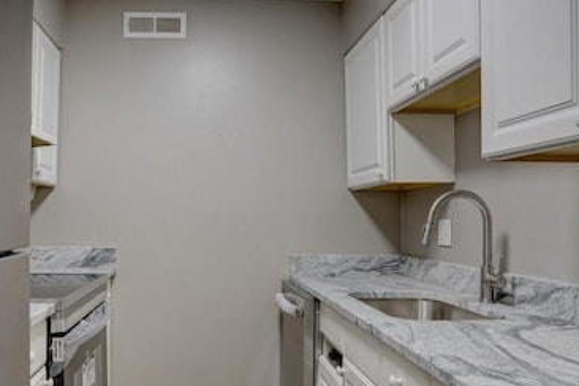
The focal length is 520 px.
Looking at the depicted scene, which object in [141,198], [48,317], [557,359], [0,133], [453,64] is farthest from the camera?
[141,198]

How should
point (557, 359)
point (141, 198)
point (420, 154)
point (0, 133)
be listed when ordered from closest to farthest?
point (0, 133), point (557, 359), point (420, 154), point (141, 198)

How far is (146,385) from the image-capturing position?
285cm

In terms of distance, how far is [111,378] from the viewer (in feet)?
9.20

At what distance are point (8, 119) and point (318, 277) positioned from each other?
217cm

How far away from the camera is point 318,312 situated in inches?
89.6

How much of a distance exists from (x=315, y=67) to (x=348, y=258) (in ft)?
3.73

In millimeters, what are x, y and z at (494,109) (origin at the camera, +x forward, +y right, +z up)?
(1546, 561, 228)

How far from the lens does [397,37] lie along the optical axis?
230cm

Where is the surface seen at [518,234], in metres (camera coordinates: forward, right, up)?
(1.94, 0.79, -0.15)

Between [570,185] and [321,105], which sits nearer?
[570,185]

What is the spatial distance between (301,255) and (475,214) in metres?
1.07

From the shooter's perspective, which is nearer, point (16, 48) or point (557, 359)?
point (16, 48)

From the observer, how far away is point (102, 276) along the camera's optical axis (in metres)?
2.42

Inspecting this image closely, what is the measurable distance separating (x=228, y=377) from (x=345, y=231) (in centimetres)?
109

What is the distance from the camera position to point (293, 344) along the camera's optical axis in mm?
2641

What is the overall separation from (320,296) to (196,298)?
1.07m

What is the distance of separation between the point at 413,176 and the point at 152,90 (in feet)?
5.04

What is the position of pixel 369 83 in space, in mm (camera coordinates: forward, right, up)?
(2687, 384, 543)

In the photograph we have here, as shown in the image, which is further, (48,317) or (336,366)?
(336,366)

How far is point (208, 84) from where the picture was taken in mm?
3011

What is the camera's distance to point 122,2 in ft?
9.66

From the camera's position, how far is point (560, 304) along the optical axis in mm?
1662
